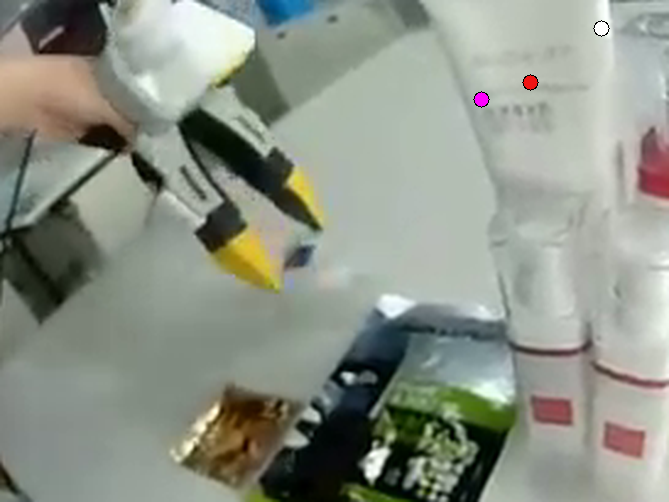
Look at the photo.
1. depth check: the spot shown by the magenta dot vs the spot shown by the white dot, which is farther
spot shown by the magenta dot
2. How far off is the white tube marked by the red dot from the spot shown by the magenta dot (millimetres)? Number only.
19
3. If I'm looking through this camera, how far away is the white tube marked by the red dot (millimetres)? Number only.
146
